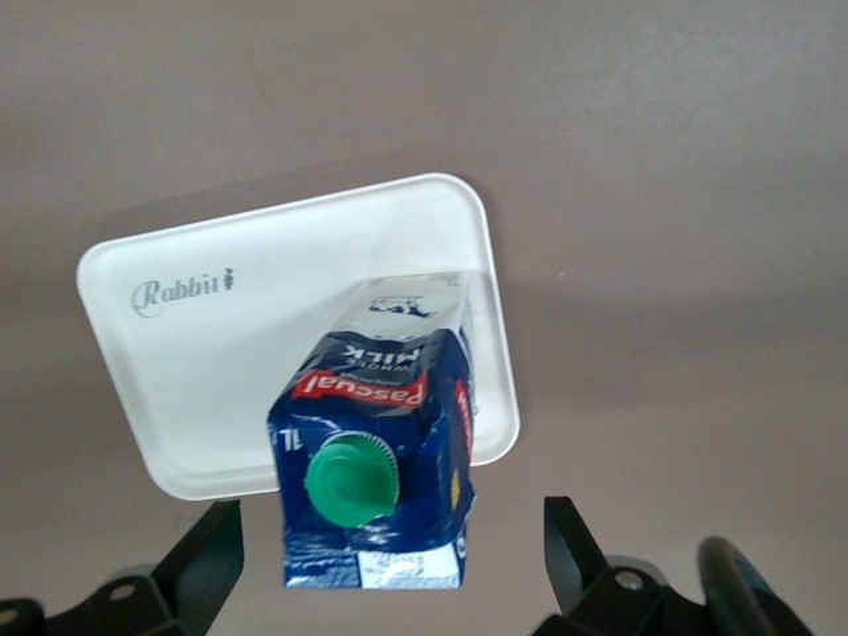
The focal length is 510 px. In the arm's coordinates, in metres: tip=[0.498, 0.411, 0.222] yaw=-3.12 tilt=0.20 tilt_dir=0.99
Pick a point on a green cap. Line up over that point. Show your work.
Green cap: pixel (351, 476)
Going straight down, the gripper lands at: (401, 478)
Gap right in the picture ≈ -0.017 m
Gap up in the picture ≈ 0.001 m
Picture right, in the arm's axes = (cos(yaw), sin(yaw)) = (cos(-3.12), sin(-3.12)) = (-1.000, -0.022)
Picture up, in the arm's axes = (-sin(yaw), cos(yaw)) = (0.022, -1.000)
Move = gap right × picture right + gap up × picture up = -0.017 × (-1.000, -0.022) + 0.001 × (0.022, -1.000) = (0.017, -0.001) m
Goal = tip + move = (0.498, 0.411) + (0.017, -0.001) = (0.515, 0.410) m
Length of the move = √(0.017² + (-0.001)²) = 0.017 m
Lined up before moving (within 0.02 m)? 0.017 < 0.02, so yes
